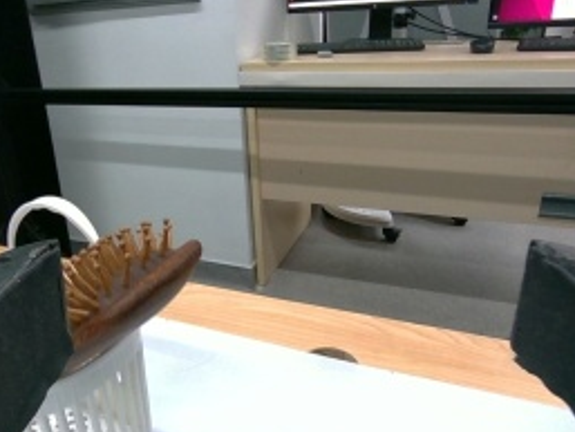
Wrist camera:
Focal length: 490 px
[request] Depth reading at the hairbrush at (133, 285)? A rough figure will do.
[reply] about 19 centimeters
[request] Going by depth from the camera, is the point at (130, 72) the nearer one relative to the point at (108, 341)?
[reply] no
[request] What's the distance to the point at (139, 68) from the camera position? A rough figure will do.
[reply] about 147 centimeters
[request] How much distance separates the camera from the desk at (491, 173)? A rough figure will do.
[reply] about 130 centimeters
